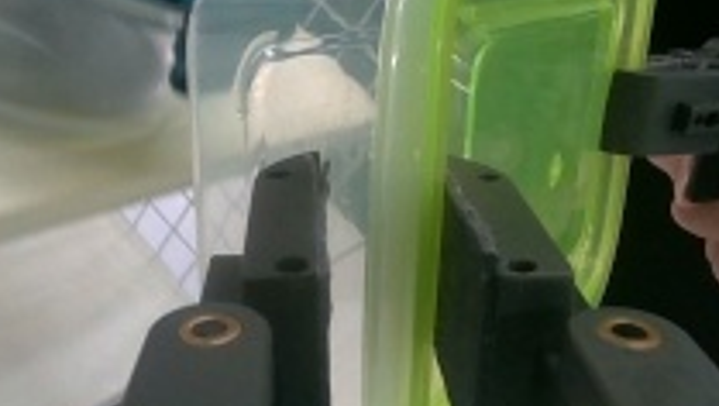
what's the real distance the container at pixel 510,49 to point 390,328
10.8 centimeters
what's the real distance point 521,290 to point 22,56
16.8 centimeters
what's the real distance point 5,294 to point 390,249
34.6 centimeters
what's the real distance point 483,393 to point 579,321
1.5 centimeters
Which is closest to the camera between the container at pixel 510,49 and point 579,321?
Point 579,321
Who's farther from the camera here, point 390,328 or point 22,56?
Point 22,56
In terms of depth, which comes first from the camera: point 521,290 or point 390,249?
Point 521,290
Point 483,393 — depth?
8.6 centimeters
